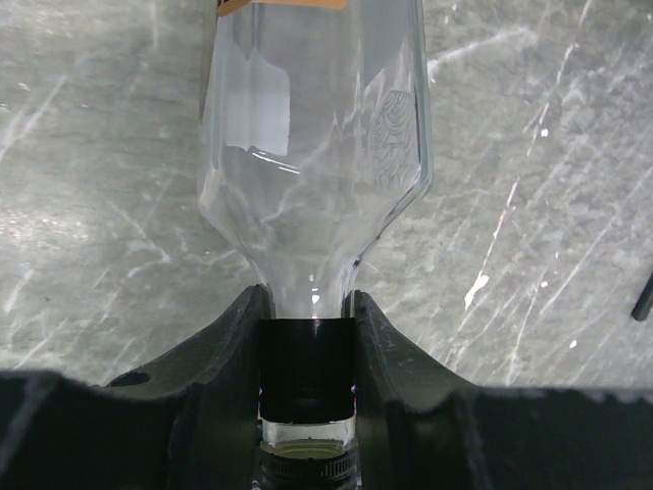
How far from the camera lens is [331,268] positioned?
0.417 ft

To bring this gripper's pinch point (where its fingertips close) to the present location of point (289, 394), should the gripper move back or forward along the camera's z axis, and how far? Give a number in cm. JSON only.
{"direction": "back", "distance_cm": 3.0}

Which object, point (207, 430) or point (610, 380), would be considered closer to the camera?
point (207, 430)

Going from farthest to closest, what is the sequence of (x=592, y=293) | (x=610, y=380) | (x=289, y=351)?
(x=610, y=380)
(x=592, y=293)
(x=289, y=351)

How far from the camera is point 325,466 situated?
0.380 feet

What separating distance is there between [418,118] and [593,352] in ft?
1.536

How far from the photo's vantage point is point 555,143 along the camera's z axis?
0.342m

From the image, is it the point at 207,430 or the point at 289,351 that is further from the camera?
the point at 289,351

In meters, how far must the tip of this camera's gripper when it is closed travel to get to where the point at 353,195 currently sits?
0.043

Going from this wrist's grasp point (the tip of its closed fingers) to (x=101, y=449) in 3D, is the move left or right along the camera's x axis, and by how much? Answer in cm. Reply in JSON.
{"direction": "left", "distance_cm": 1.9}

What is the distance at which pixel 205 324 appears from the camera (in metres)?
0.277

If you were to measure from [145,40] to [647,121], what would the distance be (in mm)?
403

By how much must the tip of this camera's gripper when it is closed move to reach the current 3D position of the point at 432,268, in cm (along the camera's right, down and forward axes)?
(8.5, 0.0, 18.8)

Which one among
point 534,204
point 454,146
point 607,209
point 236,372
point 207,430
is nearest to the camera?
point 207,430

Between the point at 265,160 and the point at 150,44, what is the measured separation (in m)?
0.136

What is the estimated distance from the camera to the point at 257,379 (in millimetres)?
116

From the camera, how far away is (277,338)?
4.85 inches

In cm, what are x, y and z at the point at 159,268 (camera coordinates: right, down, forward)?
(-9.6, 1.4, 25.3)

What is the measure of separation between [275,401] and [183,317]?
0.167 metres

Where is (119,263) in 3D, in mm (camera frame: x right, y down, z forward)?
(-114, 10, 243)

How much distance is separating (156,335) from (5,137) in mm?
131

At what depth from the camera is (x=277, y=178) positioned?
119 mm

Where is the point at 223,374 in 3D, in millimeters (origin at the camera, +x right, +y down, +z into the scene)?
(-19, 24, 81)

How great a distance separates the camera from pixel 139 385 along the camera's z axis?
0.230ft

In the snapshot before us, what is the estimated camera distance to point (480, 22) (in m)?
0.278

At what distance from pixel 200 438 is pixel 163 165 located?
19.4 cm

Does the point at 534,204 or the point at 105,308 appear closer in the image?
the point at 105,308
